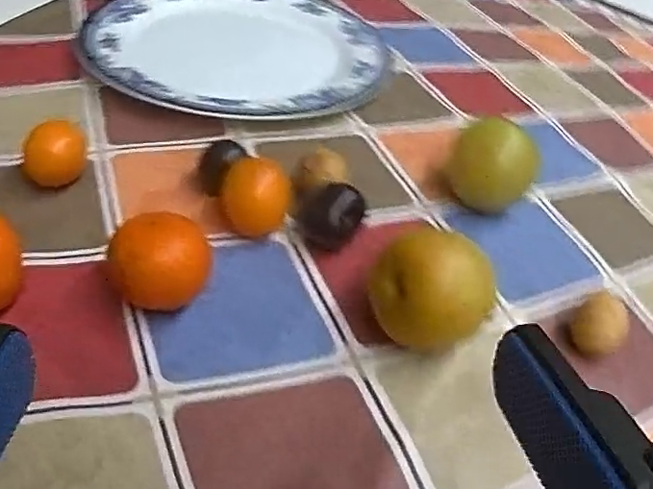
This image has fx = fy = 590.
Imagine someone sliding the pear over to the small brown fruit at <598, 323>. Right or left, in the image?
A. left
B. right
B
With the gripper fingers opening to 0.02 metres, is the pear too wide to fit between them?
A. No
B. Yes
B
